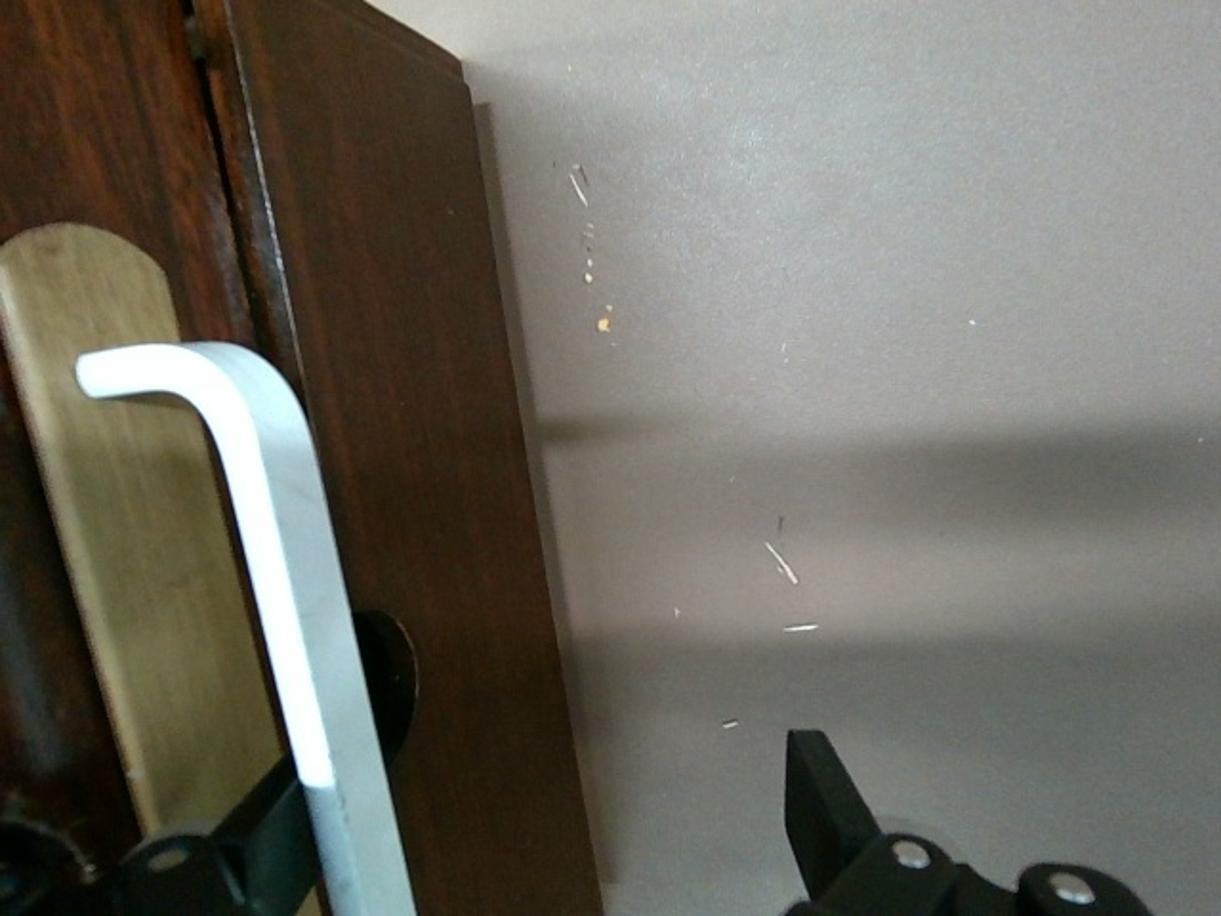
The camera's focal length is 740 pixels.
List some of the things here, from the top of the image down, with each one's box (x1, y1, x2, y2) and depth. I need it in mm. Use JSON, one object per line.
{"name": "dark brown wooden cabinet", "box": [0, 0, 601, 916], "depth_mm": 160}
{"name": "white metal handle", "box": [76, 344, 416, 916], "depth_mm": 114}

